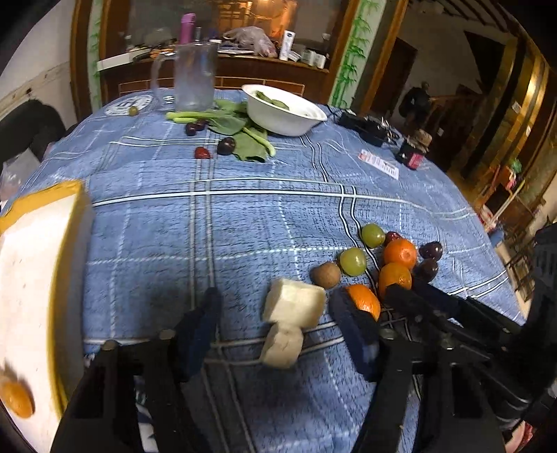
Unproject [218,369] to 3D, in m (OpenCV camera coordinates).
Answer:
(-0.037, 0.086, 0.114)

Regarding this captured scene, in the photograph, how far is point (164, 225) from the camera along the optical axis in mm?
176

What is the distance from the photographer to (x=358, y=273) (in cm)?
17.6

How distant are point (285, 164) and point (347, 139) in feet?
0.68

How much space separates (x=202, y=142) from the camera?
0.909 feet

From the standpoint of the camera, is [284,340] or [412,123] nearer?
[284,340]

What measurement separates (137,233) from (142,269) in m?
0.04

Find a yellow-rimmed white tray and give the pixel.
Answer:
[35, 279]

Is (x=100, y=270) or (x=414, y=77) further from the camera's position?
(x=414, y=77)

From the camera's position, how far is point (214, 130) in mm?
301

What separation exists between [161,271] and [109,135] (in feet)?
0.98

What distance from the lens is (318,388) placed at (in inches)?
4.57

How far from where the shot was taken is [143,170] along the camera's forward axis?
20.7cm

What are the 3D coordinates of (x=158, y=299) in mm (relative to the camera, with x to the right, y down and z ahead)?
(-87, 47, 133)

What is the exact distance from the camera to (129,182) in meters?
0.19

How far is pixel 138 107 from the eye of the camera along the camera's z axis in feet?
1.09

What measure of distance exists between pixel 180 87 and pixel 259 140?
0.19 m

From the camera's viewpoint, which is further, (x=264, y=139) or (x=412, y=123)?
(x=412, y=123)

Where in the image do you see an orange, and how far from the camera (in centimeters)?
(366, 300), 13.5 centimeters
